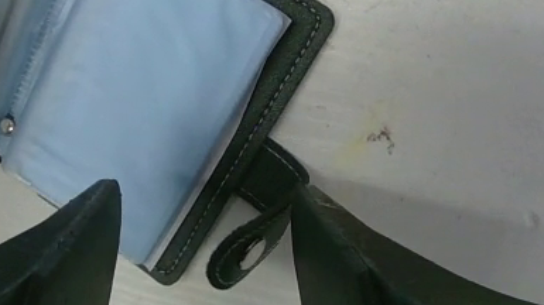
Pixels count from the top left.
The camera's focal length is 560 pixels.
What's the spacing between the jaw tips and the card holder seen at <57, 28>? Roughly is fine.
The distance from the fingertips to the card holder seen at <57, 28> is 7 cm.
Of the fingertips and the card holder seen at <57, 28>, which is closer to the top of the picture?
The card holder seen at <57, 28> is closer to the top edge than the fingertips.
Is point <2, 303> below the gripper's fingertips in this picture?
Yes.
